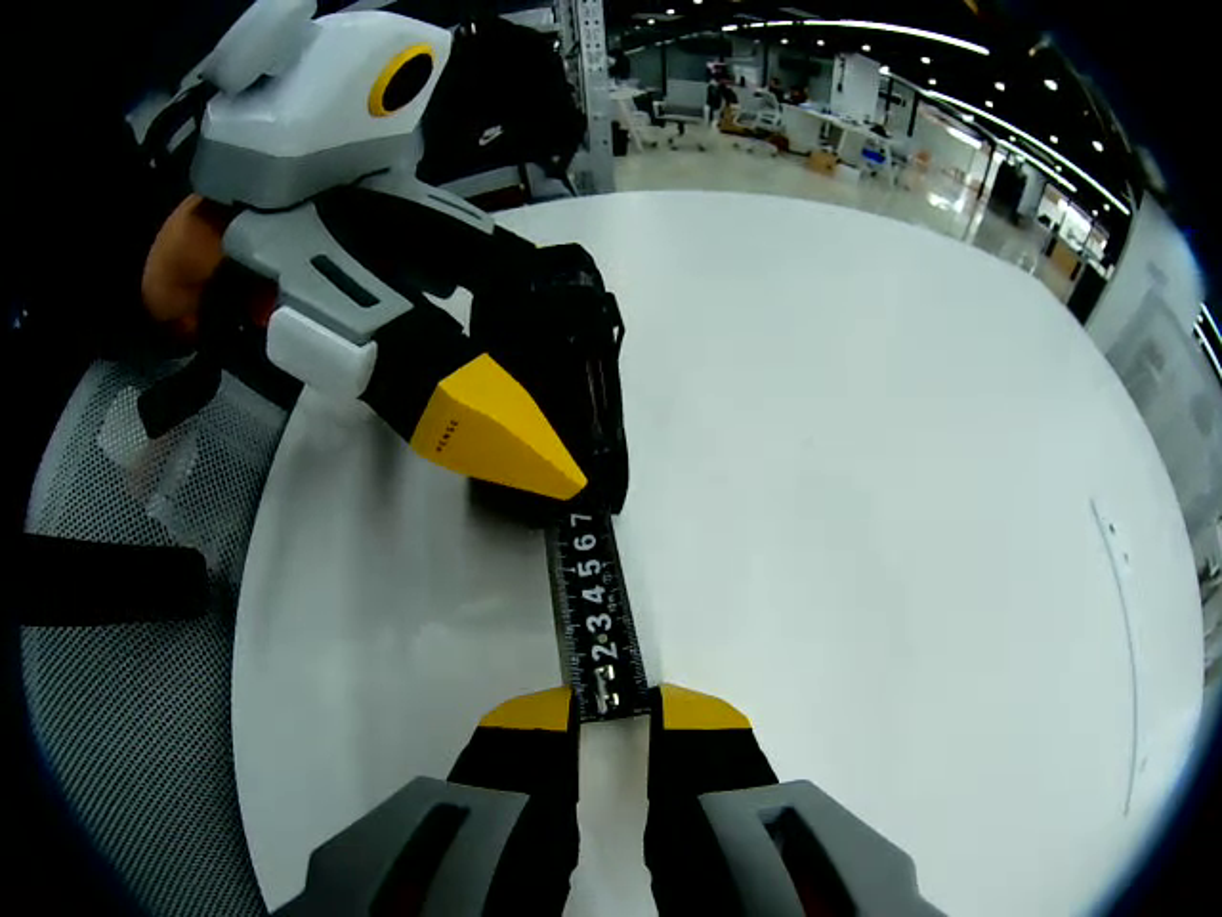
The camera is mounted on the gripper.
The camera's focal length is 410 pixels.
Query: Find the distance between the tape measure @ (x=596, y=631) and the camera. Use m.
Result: 0.114 m
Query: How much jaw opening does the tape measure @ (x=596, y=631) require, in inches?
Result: 0.8 in
